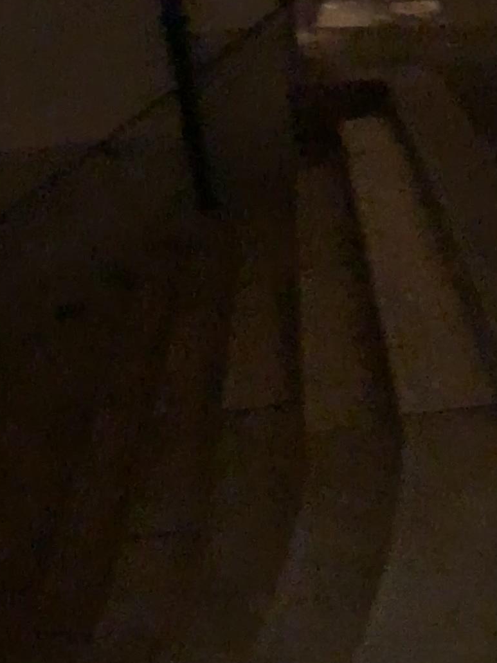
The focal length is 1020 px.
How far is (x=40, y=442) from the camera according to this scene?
16.0ft

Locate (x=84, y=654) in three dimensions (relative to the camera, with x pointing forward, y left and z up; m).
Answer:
(3.17, 0.51, -1.00)

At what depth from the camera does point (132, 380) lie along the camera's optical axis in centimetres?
487

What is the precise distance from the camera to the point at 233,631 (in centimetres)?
273

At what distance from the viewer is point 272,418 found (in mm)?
3699

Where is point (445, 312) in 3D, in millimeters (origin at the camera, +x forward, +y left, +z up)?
(3544, -691, 67)

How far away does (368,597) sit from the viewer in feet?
8.18

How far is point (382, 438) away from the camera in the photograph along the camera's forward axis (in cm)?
320

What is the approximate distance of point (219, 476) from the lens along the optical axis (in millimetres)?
3607

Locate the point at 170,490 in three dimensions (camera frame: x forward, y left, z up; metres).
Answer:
(3.78, 0.29, -0.59)

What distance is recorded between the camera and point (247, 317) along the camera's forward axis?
4.68 m

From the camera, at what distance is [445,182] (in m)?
4.41
